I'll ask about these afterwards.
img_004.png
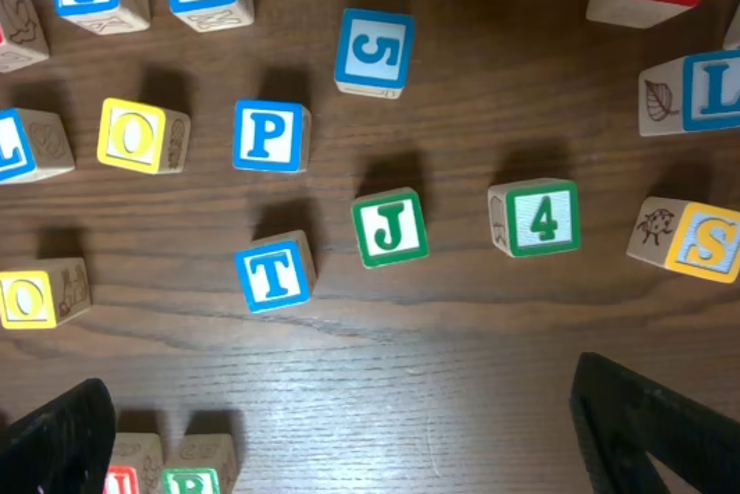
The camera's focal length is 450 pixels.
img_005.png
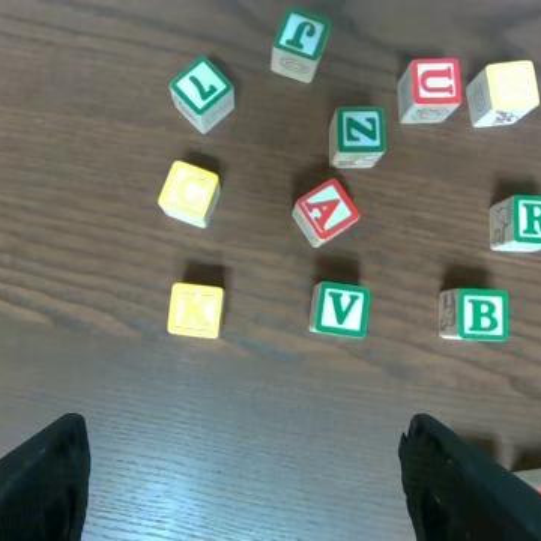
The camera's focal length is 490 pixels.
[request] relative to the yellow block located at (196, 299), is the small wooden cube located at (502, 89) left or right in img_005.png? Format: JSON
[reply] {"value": "right"}
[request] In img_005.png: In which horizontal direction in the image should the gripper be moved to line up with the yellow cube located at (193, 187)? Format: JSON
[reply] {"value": "left"}
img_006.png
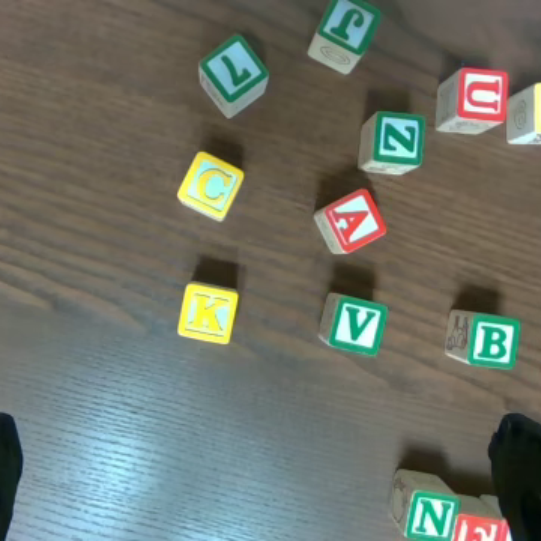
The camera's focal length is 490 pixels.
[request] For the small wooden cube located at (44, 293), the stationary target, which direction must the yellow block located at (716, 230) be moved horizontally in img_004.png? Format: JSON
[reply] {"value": "left"}
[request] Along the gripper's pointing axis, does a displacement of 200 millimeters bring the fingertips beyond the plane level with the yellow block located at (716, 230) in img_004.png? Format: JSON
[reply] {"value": true}
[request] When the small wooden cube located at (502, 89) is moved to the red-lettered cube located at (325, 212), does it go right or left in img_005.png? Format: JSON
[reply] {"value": "left"}
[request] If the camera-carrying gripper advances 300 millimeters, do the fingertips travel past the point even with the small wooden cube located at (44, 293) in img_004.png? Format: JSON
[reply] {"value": true}
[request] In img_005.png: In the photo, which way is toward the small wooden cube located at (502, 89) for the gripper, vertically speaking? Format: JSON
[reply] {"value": "up"}
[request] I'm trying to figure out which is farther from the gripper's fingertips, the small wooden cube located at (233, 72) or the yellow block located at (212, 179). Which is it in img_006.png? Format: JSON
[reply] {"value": "small wooden cube"}
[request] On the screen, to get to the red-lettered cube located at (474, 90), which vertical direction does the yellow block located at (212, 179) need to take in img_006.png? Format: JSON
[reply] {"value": "up"}
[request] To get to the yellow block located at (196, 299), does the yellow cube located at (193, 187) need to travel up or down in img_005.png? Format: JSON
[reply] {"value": "down"}
